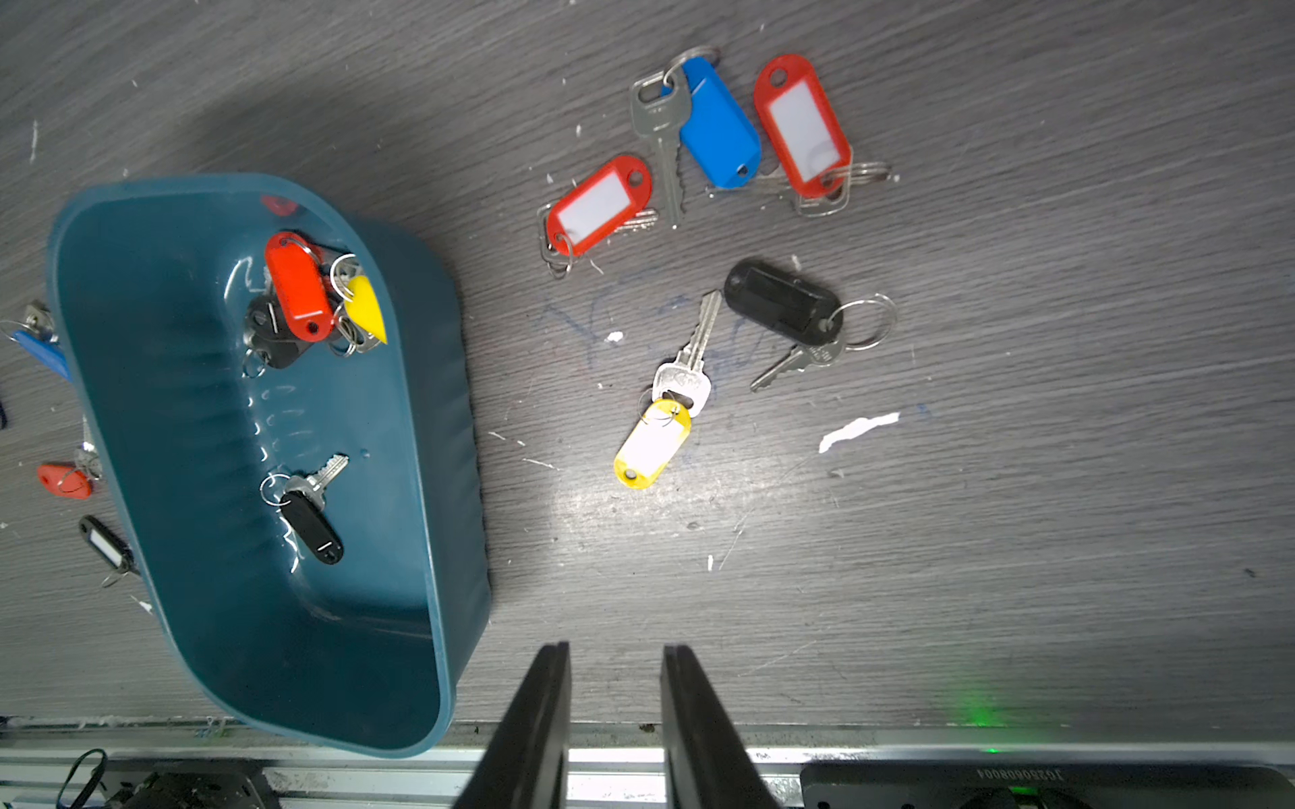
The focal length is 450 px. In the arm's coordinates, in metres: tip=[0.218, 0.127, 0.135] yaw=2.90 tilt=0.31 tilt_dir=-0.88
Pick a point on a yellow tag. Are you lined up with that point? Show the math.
Yellow tag: at (663, 428)
Spot straight below the gripper: (699, 444)
Error right in the picture ~ -0.016 m
Error up in the picture ~ 0.008 m
Picture right, in the arm's axes = (cos(yaw), sin(yaw)) = (cos(2.90), sin(2.90)) = (-0.971, 0.239)
Picture up, in the arm's axes = (-sin(yaw), cos(yaw)) = (-0.239, -0.971)
Move = error right * picture right + error up * picture up = -0.016 * (-0.971, 0.239) + 0.008 * (-0.239, -0.971) = (0.014, -0.012) m
Goal = tip + move = (0.218, 0.127) + (0.014, -0.012) = (0.232, 0.115) m
Length of the move = sqrt(0.014**2 + (-0.012)**2) = 0.018 m
Lined up (within 0.02 m)? 0.018 < 0.02, so yes
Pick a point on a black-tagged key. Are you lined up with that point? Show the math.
Black-tagged key: at (771, 296)
Spot straight below the gripper: (699, 444)
Error right in the picture ~ 0.026 m
Error up in the picture ~ 0.064 m
Picture right, in the arm's axes = (cos(yaw), sin(yaw)) = (cos(2.90), sin(2.90)) = (-0.971, 0.239)
Picture up, in the arm's axes = (-sin(yaw), cos(yaw)) = (-0.239, -0.971)
Move = error right * picture right + error up * picture up = 0.026 * (-0.971, 0.239) + 0.064 * (-0.239, -0.971) = (-0.041, -0.056) m
Goal = tip + move = (0.218, 0.127) + (-0.041, -0.056) = (0.177, 0.071) m
Length of the move = sqrt((-0.041)**2 + (-0.056)**2) = 0.069 m
Lined up (within 0.02 m)? 0.069 >= 0.02, so no
